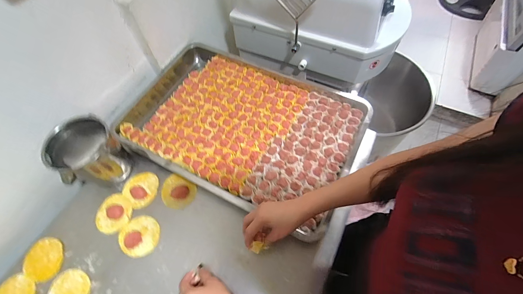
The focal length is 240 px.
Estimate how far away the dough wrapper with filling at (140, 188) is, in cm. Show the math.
Opposite edges: (128, 199), (157, 177)
Real span ≈ 8.8 cm
Span in the image = sqrt((157 - 128)^2 + (199 - 177)^2) = 36 px
Depth = focal length * real span / span in the image = 240 * 8.8 / 36 = 58.7 cm
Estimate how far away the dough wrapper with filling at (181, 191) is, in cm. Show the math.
Opposite edges: (162, 185), (193, 200)
Real span ≈ 8.2 cm
Span in the image = sqrt((193 - 162)^2 + (200 - 185)^2) = 34 px
Depth = focal length * real span / span in the image = 240 * 8.2 / 34 = 57.9 cm
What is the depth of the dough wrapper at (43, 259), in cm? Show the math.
Opposite edges: (43, 237), (43, 282)
Real span ≈ 9.5 cm
Span in the image = 282 - 237 = 45 px
Depth = focal length * real span / span in the image = 240 * 9.5 / 45 = 50.7 cm
